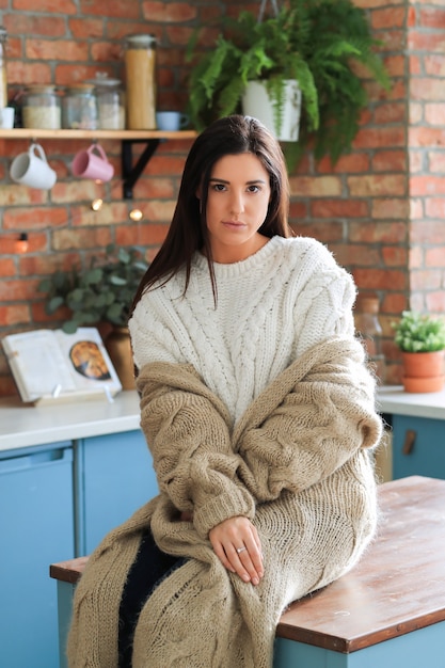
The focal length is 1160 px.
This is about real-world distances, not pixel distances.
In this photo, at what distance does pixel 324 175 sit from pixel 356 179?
13 cm

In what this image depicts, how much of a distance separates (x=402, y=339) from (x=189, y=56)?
3.73 feet

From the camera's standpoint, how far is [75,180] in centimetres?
371

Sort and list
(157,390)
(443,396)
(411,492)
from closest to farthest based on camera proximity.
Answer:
(157,390), (411,492), (443,396)

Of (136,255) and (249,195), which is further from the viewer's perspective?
(136,255)

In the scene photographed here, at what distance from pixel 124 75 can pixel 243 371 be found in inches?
80.2

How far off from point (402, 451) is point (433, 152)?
3.20ft

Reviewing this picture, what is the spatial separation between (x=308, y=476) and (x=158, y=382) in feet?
1.06

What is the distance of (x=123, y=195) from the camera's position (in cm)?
384

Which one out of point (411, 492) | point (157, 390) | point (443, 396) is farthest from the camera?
point (443, 396)

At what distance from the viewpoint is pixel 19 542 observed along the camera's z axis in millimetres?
3025

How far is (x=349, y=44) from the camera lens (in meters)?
3.50

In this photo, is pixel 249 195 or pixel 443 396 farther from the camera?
pixel 443 396

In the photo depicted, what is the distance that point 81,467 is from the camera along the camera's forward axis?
3152 millimetres

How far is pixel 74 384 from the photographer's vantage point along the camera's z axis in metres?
3.45

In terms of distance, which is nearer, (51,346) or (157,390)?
(157,390)

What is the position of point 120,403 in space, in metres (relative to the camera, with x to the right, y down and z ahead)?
(-0.30, 0.21, 3.43)

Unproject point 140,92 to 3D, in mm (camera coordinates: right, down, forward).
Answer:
(-259, -763, 3662)

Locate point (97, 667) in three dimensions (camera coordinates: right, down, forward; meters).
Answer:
(-0.20, 0.54, 1.88)

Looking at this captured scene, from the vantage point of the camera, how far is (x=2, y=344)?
11.4 feet

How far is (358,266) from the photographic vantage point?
3.78m

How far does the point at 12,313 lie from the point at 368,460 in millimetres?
1807

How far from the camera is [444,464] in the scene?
3270mm
